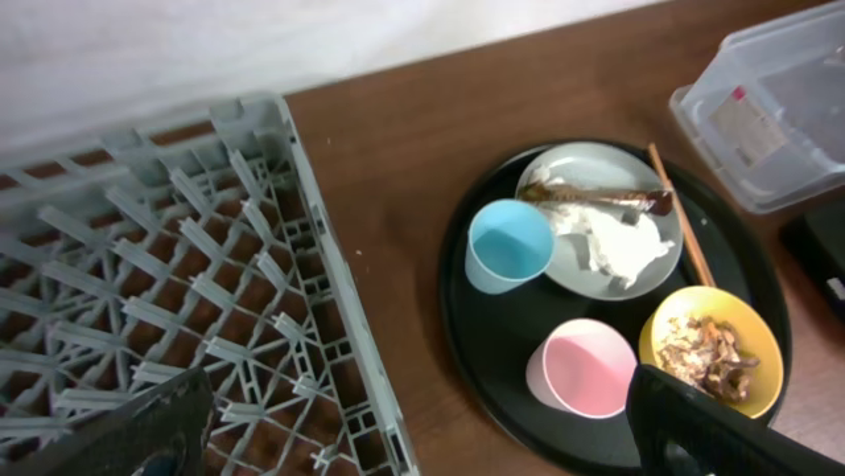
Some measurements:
How far is the round tray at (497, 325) in front of your fingers, counting only the gripper's forward direction?
[A] 5 inches [B] 2 inches [C] 1 inch [D] 11 inches
[D] 11 inches
Tell me the sideways offset of the round tray relative to the end effector.
[A] 3 inches left [B] 3 inches right
[B] 3 inches right
Does the grey rack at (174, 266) lie closer than 30 inches to the tips of the claw?
[A] No [B] Yes
[B] Yes
The light-blue cup is on the left or the right of the end effector?
[A] left [B] right
[B] right
Can you tell me the distance from the gripper's fingers to the round yellow bowl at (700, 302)?
[A] 28 inches [B] 17 inches
[B] 17 inches
